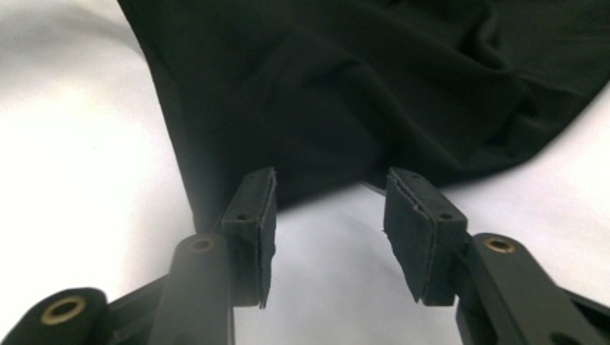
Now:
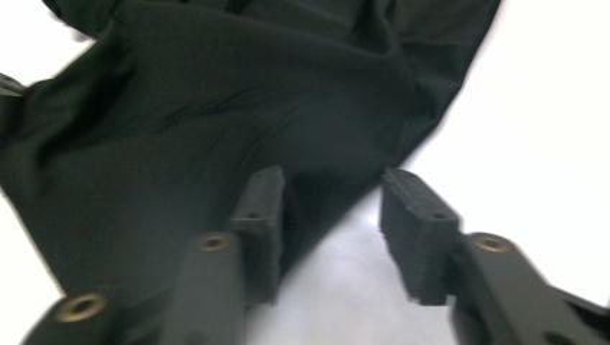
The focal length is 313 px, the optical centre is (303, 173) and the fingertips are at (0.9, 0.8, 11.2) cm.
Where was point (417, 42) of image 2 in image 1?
[529, 80]
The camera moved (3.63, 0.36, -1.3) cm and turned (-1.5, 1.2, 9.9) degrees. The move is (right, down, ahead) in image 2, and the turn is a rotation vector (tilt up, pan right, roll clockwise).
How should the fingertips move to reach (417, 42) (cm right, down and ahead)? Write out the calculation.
Match in image 1: (529, 80)
Lens distortion: small
Without the rotation = (529, 80) rotated by (1.5, -1.2, -9.9) degrees = (501, 36)
Disparity in x = 501 − 417 = 84 px
Pixels from centre = 501 − 303 = 198 px
Depth = (focal length × move right − pixels from centre × move ahead) ÷ disparity = (313 × 3.63 − 198 × (-1.3)) ÷ 84 = (1136.19 − (-257.4)) ÷ 84 = 1393.59 ÷ 84 = 16.6 cm
Right of the camera = (x − centre x) × depth ÷ focal length = (417 − 303) × 16.6 ÷ 313 = 6.0 cm
Down from the camera = (y − centre y) × depth ÷ focal length = (42 − 173) × 16.6 ÷ 313 = -6.9 cm
Offset = (right, down, depth) − fingertips = (6.0, -6.9, 16.6) − (0.9, 0.8, 11.2) = (5.1, -7.7, 5.4) cm
Between the fingers? no
